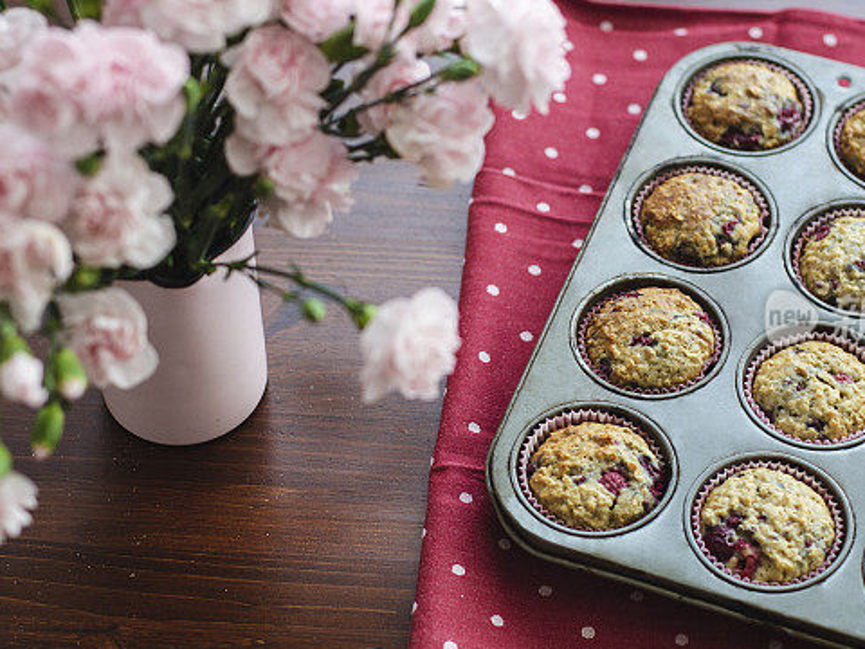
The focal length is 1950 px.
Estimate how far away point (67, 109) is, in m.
0.65
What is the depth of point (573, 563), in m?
0.85
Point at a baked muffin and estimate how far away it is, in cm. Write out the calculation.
Location: (766, 525)
Edge pixels: (701, 509), (833, 545)
Apparent size = sqrt((833 - 701)^2 + (545 - 509)^2) = 137 px
Physical size: about 6.0 cm
Distance = focal length * physical size / apparent size = 1950 * 6.0 / 137 = 85.4 cm
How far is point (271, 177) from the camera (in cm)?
70.9
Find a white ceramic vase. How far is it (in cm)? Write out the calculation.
Location: (197, 357)
Edge pixels: (161, 444), (251, 228)
Apparent size = sqrt((251 - 161)^2 + (444 - 228)^2) = 234 px
Physical size: about 10.5 cm
Distance = focal length * physical size / apparent size = 1950 * 10.5 / 234 = 87.5 cm
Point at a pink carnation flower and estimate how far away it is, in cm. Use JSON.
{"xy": [516, 42], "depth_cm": 68.5}
